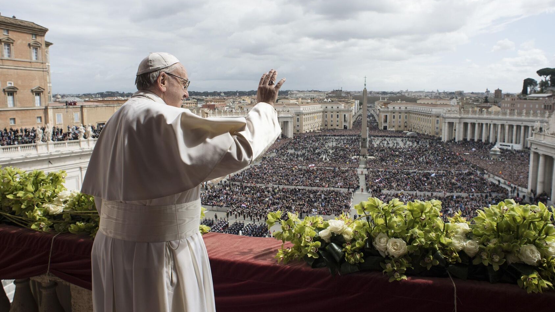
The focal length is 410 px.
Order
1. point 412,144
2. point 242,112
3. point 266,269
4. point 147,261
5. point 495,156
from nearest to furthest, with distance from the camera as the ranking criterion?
point 147,261, point 266,269, point 495,156, point 412,144, point 242,112

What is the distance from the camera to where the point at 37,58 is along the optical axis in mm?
23776

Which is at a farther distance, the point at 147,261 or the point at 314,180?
the point at 314,180

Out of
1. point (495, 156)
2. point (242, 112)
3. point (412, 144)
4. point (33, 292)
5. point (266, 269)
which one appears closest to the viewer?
point (266, 269)

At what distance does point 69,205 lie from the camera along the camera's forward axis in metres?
3.16

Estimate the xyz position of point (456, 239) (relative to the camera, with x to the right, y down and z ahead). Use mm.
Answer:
(962, 450, 2188)

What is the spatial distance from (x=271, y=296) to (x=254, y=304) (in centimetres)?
13

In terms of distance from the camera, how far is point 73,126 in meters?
26.6

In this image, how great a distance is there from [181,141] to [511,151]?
55496 mm

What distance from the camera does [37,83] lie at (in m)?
23.8

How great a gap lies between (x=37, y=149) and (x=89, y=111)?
14.0m

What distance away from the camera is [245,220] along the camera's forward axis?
21343 mm

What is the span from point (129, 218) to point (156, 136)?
1.63 feet

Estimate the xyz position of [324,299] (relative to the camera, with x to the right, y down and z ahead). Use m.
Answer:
(0.26, 0.81, 2.33)

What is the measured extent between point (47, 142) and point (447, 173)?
28882mm

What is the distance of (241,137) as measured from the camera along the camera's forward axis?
182 cm

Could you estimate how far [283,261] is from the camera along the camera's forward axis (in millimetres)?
2476

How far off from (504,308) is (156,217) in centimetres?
177

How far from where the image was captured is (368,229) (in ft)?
7.78

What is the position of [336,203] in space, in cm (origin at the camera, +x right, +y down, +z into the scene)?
(331, 267, 2314)

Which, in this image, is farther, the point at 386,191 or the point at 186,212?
the point at 386,191

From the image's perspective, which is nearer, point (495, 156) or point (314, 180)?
point (314, 180)

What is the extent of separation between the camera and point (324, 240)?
2.44m
